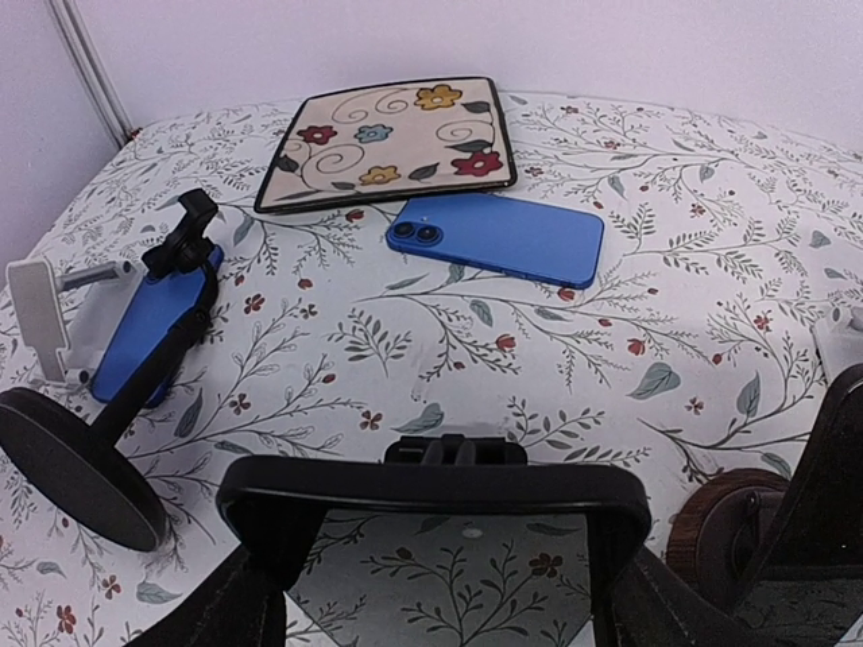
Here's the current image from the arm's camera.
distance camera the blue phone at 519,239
30.4 cm

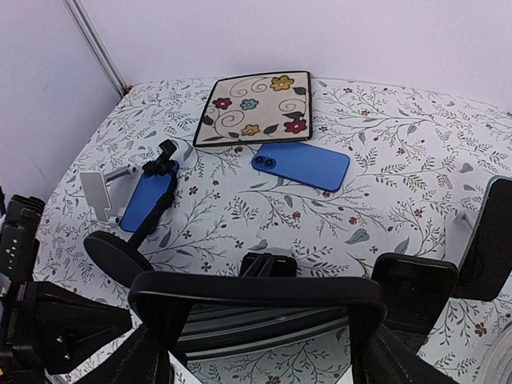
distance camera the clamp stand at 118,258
29.6 cm

